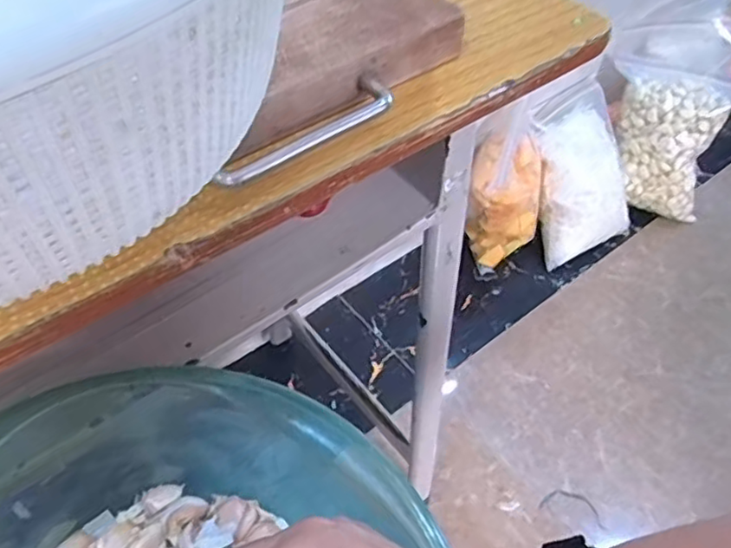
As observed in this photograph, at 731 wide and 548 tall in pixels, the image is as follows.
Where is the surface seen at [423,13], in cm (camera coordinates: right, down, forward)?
(3.0, -13.4, 33.6)

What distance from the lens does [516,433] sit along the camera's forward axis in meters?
1.00

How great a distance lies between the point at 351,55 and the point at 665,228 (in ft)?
3.56

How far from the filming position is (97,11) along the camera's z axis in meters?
0.12

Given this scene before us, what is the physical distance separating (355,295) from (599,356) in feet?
1.39

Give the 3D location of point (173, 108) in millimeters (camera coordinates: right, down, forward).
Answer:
(-55, -47, 186)

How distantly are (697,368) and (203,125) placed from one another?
1.06 m

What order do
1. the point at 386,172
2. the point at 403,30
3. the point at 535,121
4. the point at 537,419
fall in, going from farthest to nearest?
the point at 535,121 > the point at 537,419 > the point at 386,172 > the point at 403,30

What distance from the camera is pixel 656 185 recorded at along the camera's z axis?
120.5cm

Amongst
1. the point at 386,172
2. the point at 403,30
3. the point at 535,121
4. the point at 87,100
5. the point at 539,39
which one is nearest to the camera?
the point at 87,100

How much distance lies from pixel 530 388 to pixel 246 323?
72.9cm

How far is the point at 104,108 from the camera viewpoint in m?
0.16

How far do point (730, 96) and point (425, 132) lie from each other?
41.42 inches

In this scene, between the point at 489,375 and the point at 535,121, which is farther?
the point at 535,121

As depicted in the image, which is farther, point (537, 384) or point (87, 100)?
point (537, 384)

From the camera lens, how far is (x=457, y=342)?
3.589 ft

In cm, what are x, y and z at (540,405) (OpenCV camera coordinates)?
(27.5, 20.7, 103.2)

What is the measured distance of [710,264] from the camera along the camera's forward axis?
1.19 m

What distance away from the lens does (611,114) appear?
1.25 meters

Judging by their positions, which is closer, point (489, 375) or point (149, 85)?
point (149, 85)

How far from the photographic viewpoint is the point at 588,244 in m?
1.19

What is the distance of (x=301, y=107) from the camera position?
30.3cm

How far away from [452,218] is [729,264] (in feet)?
2.94
